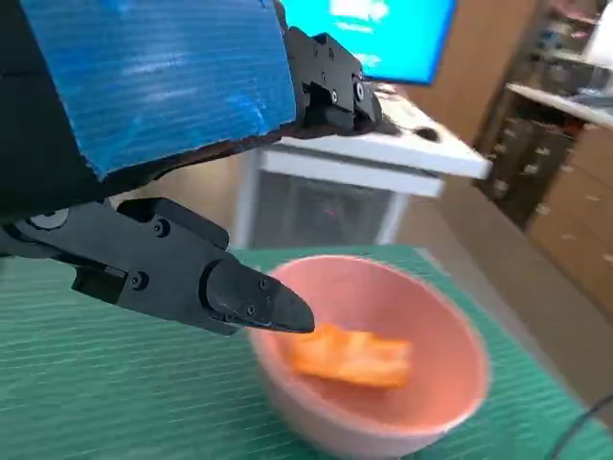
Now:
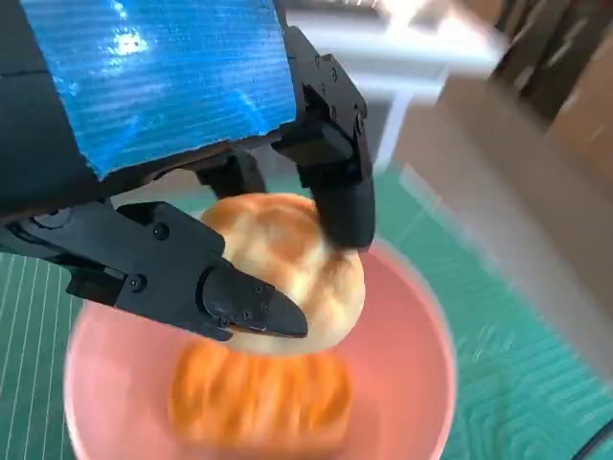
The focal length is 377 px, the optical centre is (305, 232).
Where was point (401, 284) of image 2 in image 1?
[439, 304]
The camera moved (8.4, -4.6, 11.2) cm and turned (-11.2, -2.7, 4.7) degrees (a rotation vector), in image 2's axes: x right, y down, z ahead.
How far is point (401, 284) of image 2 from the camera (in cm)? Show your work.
In image 1: (439, 304)
Lens distortion: small
With the camera's turn undone = (439, 304) rotated by (11.2, 2.7, -4.7) degrees = (460, 218)
Disparity in y = 218 − 284 = -66 px
Pixels from centre = 218 − 232 = -14 px
Depth = (focal length × move down − pixels from centre × move ahead) ÷ disparity = (377 × (-4.6) − (-14) × 11.2) ÷ (-66) = (-1734.2 − (-156.8)) ÷ (-66) = -1577.4 ÷ (-66) = 23.9 cm
